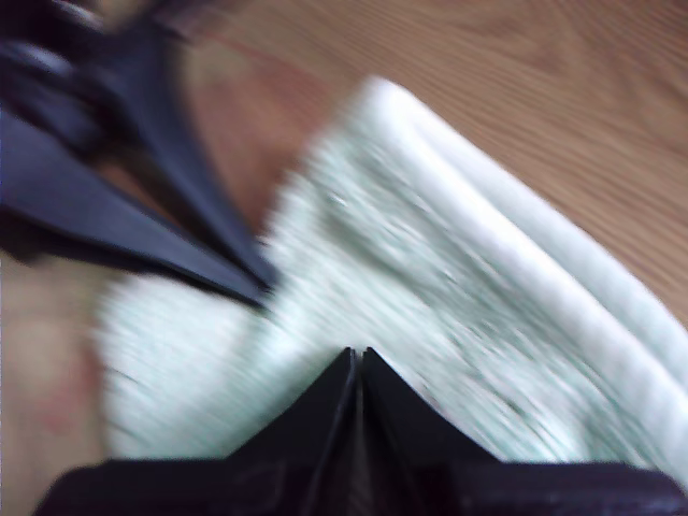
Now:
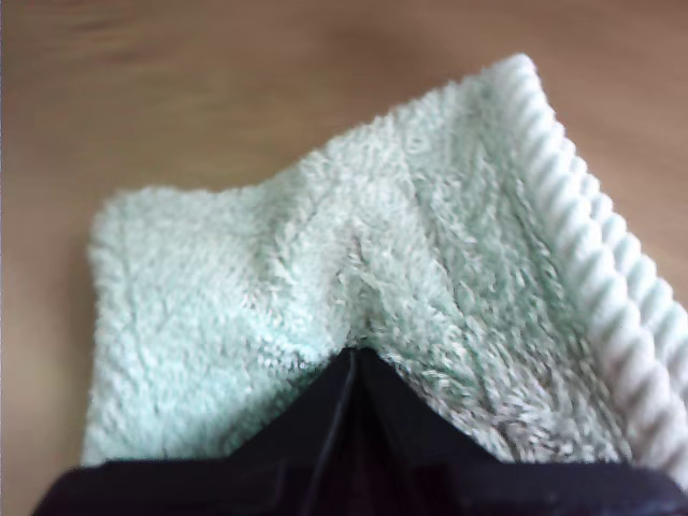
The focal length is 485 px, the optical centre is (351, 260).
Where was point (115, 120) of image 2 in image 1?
[580, 120]
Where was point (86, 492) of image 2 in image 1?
on the gripper
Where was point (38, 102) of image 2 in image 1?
[490, 87]
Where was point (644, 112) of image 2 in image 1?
out of view
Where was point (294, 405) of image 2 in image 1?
on the gripper
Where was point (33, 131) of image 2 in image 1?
[487, 111]
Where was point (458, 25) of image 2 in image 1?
out of view
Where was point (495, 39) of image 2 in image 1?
out of view
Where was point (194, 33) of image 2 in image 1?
[667, 61]
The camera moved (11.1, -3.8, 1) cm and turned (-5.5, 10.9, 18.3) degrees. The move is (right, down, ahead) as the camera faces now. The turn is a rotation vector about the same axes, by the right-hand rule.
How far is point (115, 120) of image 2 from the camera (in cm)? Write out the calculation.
In image 1: (580, 120)
Lens distortion: small
Without the rotation = (580, 120) rotated by (5.5, -10.9, -18.3) degrees = (423, 29)
Shift in x = 423 − 115 = 308 px
Pixels from centre = 423 − 351 = 72 px
Depth = (focal length × move right − pixels from centre × move ahead) / shift = (485 × 11.1 − 72 × 1) / 308 = (5383.5 − 72) / 308 = 5311.5 / 308 = 17.2 cm
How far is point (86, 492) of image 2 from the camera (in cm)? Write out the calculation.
In image 1: it moves with the camera, so can't triangulate
Depth by eye ≈ 5.3 cm
